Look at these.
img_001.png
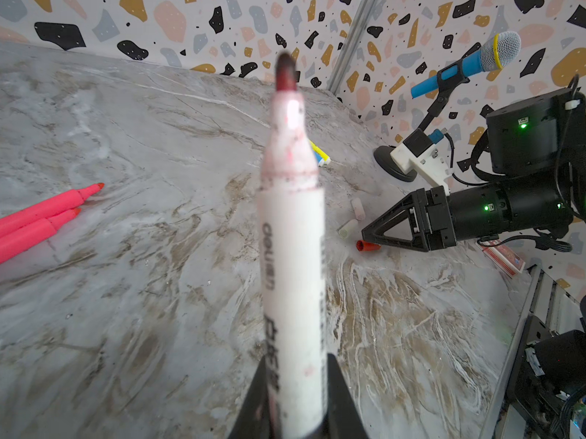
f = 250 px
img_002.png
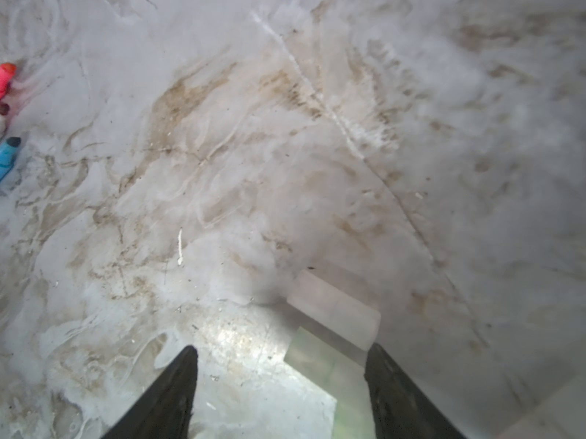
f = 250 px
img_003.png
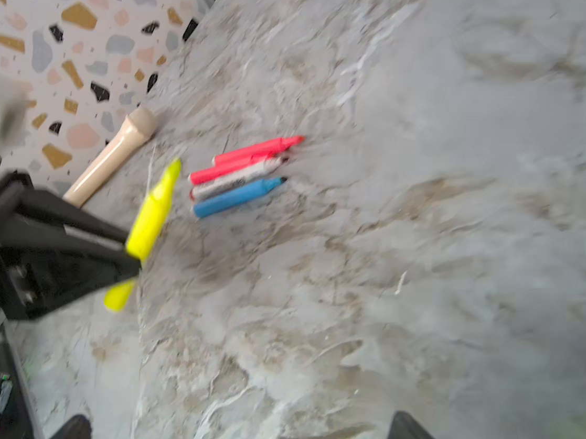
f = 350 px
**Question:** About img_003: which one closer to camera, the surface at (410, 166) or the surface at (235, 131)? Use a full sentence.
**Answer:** Weighing the surface at (410, 166) against the surface at (235, 131) for camera distance, the nearer is the surface at (410, 166).

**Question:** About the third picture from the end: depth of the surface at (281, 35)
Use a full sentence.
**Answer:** The z-distance from the camera to the surface at (281, 35) is 63.0 cm.

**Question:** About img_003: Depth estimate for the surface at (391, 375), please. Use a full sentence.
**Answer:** In camera coordinates, the surface at (391, 375) has a depth of 23.4 cm.

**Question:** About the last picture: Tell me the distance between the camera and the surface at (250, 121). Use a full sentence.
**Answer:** Relative to the camera, the surface at (250, 121) sits at a depth of 45.8 cm.

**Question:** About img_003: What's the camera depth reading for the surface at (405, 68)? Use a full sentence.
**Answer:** The surface at (405, 68) sits 37.4 cm from the camera.

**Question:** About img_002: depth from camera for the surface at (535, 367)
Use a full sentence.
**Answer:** The depth of the surface at (535, 367) is 9.0 cm.

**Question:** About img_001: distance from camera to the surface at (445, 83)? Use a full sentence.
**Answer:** Relative to the camera, the surface at (445, 83) sits at a depth of 47.7 cm.

